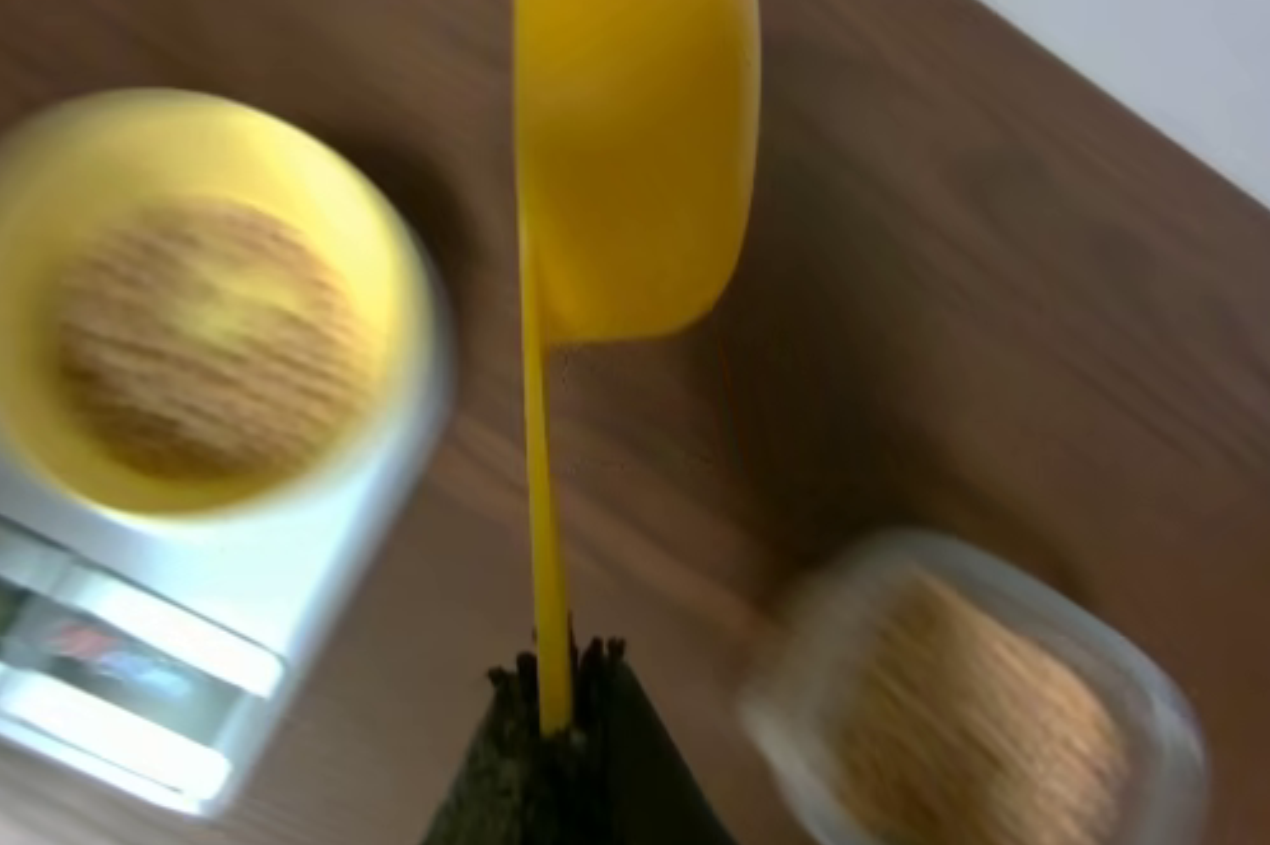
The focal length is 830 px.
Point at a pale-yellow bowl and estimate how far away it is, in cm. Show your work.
Position in the image: (128, 148)
Edges: (14, 451), (322, 143)
Size in pixels = sqrt((322 - 14)^2 + (451 - 143)^2) = 436 px
Real size ≈ 11.7 cm
Depth = focal length * real size / size in pixels = 830 * 11.7 / 436 = 22.3 cm
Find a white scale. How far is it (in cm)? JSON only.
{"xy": [110, 635], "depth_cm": 26.9}
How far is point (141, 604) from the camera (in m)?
0.271
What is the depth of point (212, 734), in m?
0.276
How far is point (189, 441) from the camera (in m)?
0.256
